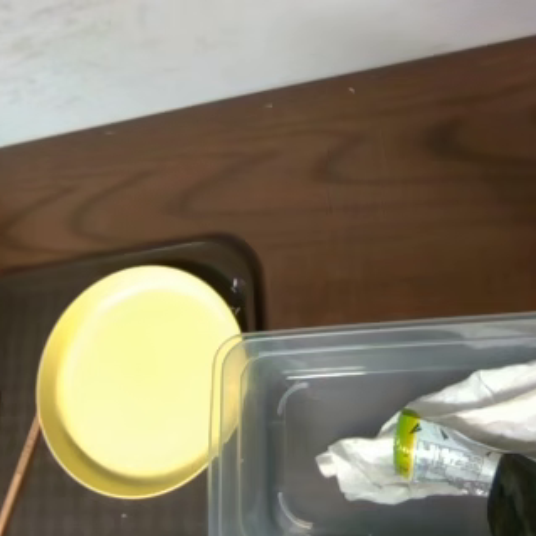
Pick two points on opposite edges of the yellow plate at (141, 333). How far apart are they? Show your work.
Actual span ≈ 18.6 cm
Edge pixels: (104, 492), (159, 267)
Span in pixels = √((159 − 104)² + (492 − 267)²) = 232 px
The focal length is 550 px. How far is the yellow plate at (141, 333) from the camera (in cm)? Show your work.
Depth = focal length × actual span ÷ span in pixels = 550 × 18.6 ÷ 232 = 44.1 cm
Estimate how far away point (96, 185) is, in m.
0.54
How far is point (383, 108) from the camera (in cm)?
45.8
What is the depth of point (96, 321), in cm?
48.0
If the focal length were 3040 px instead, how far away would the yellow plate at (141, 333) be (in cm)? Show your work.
Depth = focal length × actual span ÷ span in pixels = 3040 × 18.6 ÷ 232 = 243.7 cm
